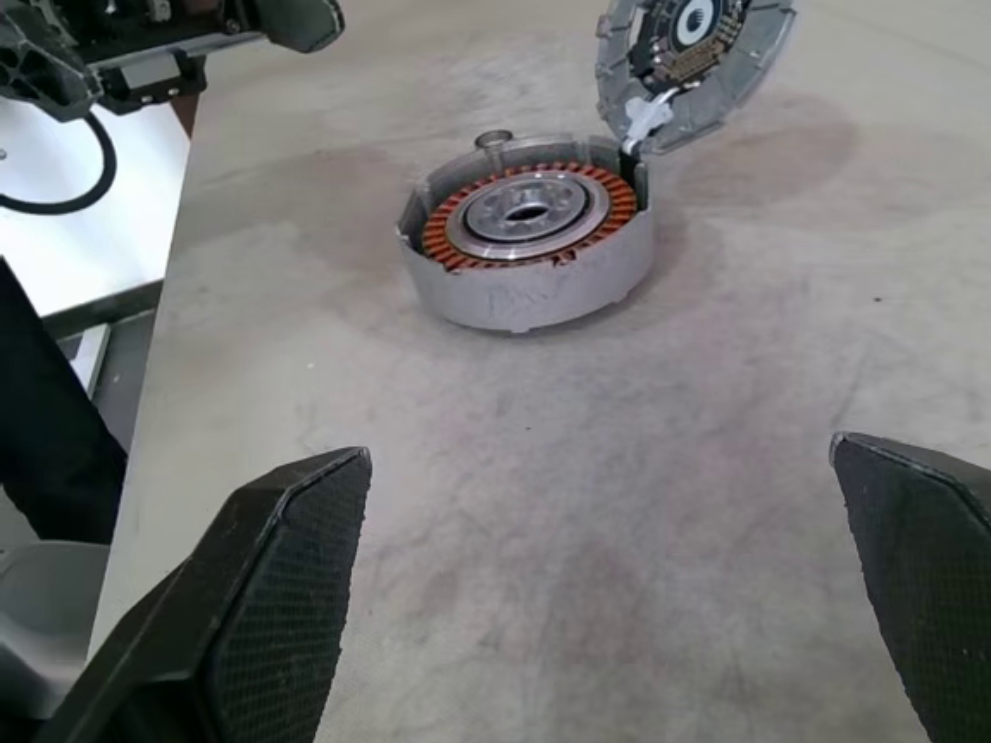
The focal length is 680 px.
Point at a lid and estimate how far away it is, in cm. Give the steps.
Pixel: (679, 61)
Edge pixels: (597, 77), (762, 77)
Apparent span = 762 - 597 = 165 px
Real span ≈ 5.8 cm
Distance = focal length × real span / apparent span = 680 × 5.8 / 165 = 23.9 cm
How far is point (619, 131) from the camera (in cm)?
24.2
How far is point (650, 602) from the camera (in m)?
0.16
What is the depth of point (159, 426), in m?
0.25
